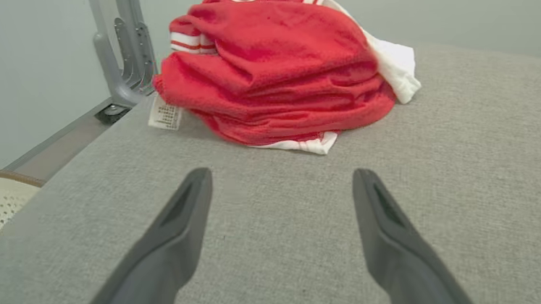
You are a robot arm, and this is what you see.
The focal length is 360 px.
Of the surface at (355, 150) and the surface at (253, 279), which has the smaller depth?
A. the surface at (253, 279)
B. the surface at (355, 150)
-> A. the surface at (253, 279)
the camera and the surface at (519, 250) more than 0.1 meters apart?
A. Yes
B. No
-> A. Yes
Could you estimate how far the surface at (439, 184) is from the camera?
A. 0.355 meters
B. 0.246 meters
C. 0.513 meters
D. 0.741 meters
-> B. 0.246 meters
